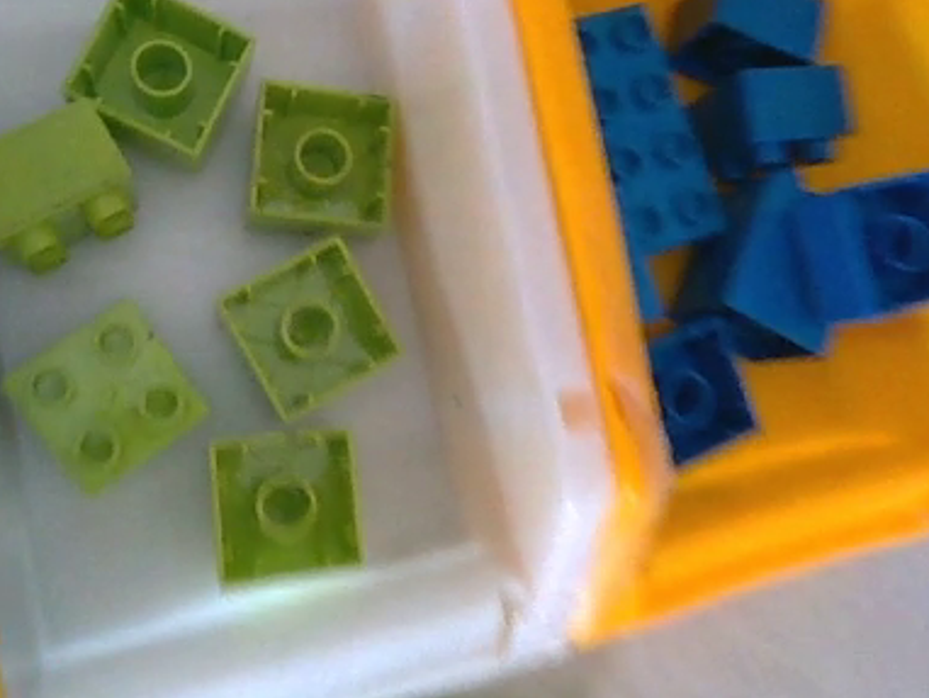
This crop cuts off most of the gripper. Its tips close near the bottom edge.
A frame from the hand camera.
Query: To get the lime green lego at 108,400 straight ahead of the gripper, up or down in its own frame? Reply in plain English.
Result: To aim directly at the lime green lego at 108,400, the end effector must shift, in its own frame, down.
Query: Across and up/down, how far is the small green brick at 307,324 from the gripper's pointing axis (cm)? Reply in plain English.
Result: The in-plane displacement from the gripper axis to the small green brick at 307,324 amounts to 3.8 cm left and 2.5 cm down.
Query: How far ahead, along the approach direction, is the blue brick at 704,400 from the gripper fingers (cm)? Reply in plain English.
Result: Along the tool axis, the blue brick at 704,400 sits beyond the tool tip by 13.8 cm.
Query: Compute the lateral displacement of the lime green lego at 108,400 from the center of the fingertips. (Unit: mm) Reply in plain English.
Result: The side-to-side move that centers the gripper on the lime green lego at 108,400 is 78 mm left.
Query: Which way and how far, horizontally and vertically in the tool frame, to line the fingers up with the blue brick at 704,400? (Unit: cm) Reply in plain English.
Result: The alignment correction needed for the blue brick at 704,400 in the gripper frame is 5.8 cm right and 5.2 cm down.
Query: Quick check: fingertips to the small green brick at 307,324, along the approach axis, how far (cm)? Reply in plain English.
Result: Along the tool axis, the small green brick at 307,324 sits beyond the tool tip by 12.8 cm.
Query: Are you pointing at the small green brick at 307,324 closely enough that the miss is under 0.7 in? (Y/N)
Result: N
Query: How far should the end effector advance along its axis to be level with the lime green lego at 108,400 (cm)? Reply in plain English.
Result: The forward distance from the fingertips along the gripper's axis to the lime green lego at 108,400 is 10.7 cm.
